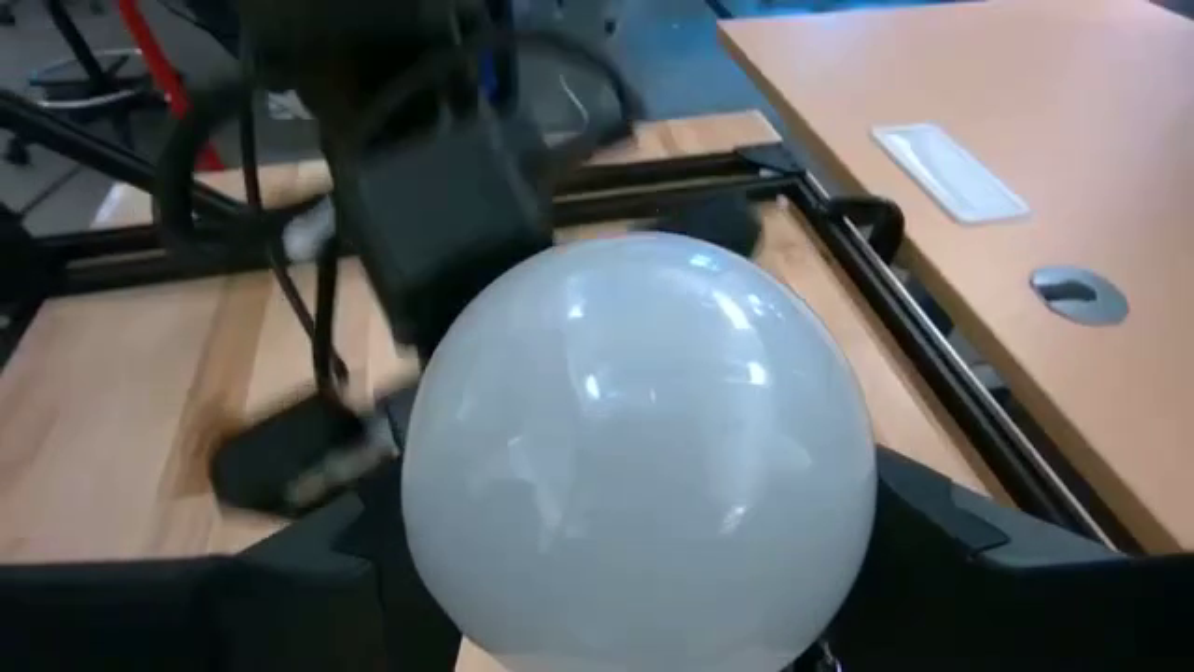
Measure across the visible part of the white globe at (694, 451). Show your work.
Actual size ≈ 5.7 cm
Opposite edges: (405, 451), (874, 451)
Size in the image = 874 - 405 = 469 px
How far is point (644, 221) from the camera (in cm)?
64.1
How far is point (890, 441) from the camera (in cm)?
44.8
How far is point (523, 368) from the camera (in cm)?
7.1
